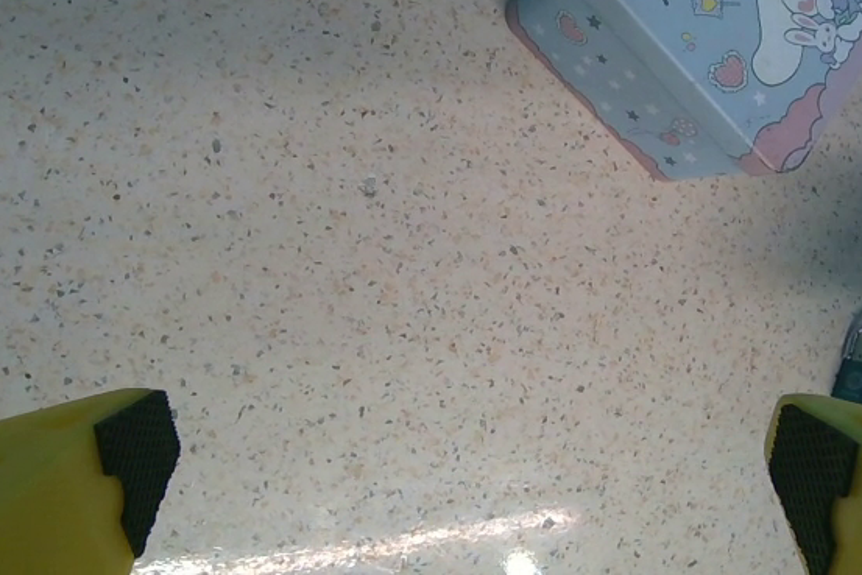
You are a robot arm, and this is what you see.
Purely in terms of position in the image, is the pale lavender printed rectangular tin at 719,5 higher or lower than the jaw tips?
higher
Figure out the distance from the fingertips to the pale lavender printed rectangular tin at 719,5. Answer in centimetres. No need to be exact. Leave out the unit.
20
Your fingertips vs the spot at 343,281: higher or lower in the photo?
lower
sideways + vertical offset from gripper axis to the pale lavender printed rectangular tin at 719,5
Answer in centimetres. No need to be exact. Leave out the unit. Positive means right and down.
10, -3
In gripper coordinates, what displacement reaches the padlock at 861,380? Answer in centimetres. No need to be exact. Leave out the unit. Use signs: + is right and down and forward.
22, 17, 19
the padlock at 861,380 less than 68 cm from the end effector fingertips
yep
